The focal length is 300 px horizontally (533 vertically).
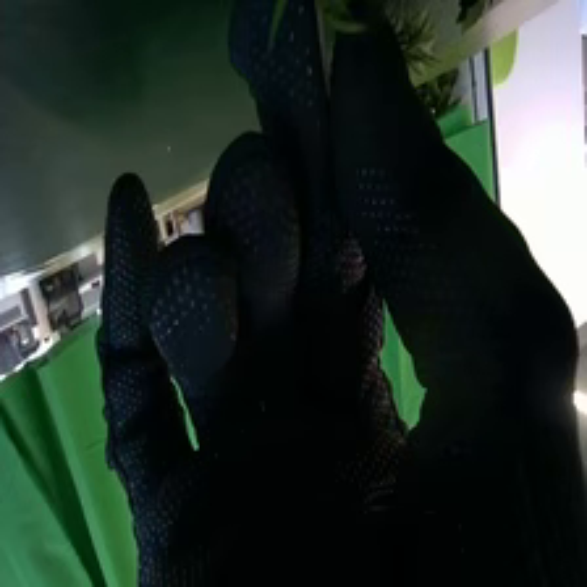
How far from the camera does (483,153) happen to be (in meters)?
1.078

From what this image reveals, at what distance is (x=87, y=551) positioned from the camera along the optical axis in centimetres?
91.3

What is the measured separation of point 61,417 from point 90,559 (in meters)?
0.286

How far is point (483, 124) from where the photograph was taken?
3.489 ft

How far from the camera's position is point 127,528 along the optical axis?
37.10 inches

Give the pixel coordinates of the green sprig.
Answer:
(344,17)

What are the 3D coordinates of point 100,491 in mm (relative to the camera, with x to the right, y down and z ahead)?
(-594, 343, 894)

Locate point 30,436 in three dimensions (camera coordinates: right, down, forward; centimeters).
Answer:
(-73.4, 22.5, 81.1)

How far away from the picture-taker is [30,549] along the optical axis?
0.848 m

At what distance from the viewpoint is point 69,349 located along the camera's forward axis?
2.715 ft

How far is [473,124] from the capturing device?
109.2 centimetres

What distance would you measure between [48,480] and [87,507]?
0.362 feet

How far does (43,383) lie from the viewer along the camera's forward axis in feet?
2.660
